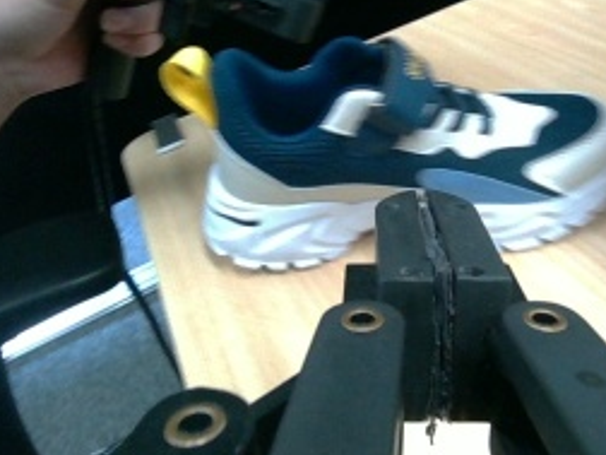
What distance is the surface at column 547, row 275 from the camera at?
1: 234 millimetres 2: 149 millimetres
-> 1
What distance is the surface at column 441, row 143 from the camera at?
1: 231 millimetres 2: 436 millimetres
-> 1
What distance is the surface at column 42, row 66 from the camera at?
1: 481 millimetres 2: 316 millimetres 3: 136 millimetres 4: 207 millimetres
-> 2
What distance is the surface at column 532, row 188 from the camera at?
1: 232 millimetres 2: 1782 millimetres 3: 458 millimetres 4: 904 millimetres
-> 1
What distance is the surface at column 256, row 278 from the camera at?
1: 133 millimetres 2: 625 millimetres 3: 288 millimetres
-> 3
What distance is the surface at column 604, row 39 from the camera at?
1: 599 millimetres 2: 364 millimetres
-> 2
